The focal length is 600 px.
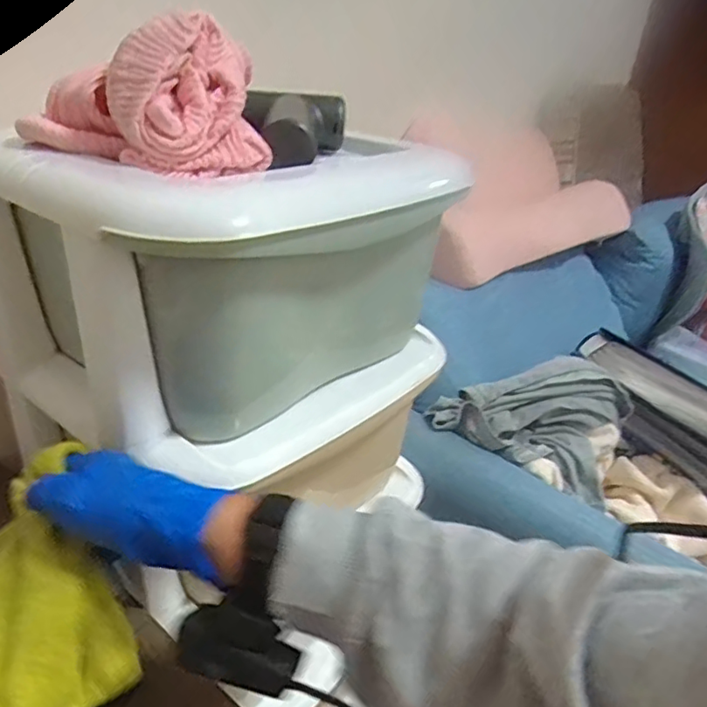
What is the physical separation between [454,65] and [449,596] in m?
1.20

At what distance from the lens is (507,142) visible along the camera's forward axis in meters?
1.20

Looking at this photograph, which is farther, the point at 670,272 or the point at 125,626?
the point at 670,272

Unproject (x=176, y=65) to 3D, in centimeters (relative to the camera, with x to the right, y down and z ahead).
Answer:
(-11.4, -18.4, 38.3)

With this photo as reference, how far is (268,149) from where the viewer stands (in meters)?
0.42

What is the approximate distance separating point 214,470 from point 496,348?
22.78 inches

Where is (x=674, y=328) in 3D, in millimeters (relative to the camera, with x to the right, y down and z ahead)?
(619, -48, 1161)

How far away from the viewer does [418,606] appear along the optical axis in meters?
0.30

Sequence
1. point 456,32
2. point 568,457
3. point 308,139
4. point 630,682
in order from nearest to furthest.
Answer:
1. point 630,682
2. point 308,139
3. point 568,457
4. point 456,32

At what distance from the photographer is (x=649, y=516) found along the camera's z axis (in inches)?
31.33

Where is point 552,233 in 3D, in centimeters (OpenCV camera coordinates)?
(42.2, -25.3, 127.5)

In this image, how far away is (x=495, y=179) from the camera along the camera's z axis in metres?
1.28

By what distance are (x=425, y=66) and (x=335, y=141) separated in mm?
930

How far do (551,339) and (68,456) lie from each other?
0.81m

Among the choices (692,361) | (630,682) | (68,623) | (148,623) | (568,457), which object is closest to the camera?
(630,682)

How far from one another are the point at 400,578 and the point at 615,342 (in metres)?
0.73

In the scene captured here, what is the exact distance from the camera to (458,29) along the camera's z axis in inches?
50.11

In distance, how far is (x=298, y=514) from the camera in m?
0.33

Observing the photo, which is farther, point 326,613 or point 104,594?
point 104,594

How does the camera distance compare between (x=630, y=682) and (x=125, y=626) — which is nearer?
(x=630, y=682)

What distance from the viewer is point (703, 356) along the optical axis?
3.684 ft

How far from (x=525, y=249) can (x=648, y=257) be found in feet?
0.92

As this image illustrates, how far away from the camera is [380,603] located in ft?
0.98
